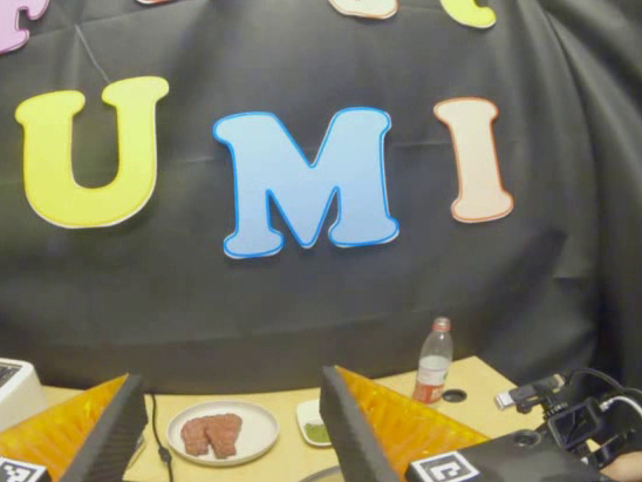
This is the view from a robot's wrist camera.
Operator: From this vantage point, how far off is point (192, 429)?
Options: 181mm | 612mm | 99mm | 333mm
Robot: 612mm
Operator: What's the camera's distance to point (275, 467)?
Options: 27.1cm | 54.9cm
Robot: 54.9cm
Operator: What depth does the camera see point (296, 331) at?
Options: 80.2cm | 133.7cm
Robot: 80.2cm
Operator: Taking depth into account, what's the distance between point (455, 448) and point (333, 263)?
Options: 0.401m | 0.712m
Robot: 0.712m
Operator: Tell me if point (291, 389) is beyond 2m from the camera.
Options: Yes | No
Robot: No
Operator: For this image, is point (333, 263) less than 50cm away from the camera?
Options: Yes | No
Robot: No
